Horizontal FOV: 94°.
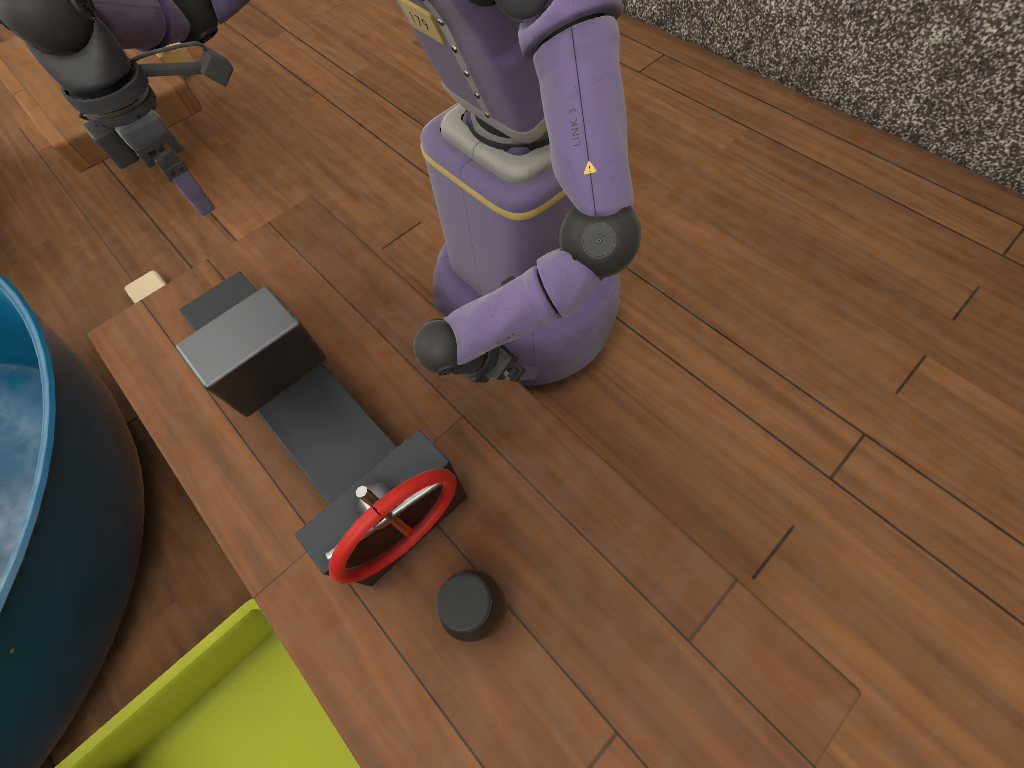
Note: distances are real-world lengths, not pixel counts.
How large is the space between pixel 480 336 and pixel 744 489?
75.0cm

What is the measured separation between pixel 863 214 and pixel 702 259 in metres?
0.486

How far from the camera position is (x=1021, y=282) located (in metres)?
1.201

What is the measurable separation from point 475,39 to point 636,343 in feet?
2.576

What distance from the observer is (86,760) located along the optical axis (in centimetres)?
71.1

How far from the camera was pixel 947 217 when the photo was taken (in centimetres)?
130.8

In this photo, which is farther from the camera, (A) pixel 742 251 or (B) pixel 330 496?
(A) pixel 742 251

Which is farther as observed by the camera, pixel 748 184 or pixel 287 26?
pixel 287 26

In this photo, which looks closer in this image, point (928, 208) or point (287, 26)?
point (928, 208)

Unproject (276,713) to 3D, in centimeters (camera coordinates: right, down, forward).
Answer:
(-41.7, 58.4, 84.9)

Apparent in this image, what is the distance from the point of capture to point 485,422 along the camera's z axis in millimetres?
768

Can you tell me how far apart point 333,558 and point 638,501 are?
1.406 ft

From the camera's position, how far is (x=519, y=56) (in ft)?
1.809

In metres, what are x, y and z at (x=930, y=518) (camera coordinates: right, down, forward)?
(0.835, 0.268, 0.956)

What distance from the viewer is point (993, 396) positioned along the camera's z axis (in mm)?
1067

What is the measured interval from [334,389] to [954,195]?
1716 mm

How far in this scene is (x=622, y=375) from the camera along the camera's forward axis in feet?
3.715

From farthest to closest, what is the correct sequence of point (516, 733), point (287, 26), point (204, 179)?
point (287, 26), point (204, 179), point (516, 733)

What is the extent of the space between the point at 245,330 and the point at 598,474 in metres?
0.530

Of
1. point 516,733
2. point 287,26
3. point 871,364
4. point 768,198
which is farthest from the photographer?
point 287,26

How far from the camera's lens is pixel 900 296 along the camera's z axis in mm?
1198

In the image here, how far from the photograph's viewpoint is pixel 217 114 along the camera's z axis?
1.667 metres

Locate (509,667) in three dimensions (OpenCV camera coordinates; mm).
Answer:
(-3, 362, 612)
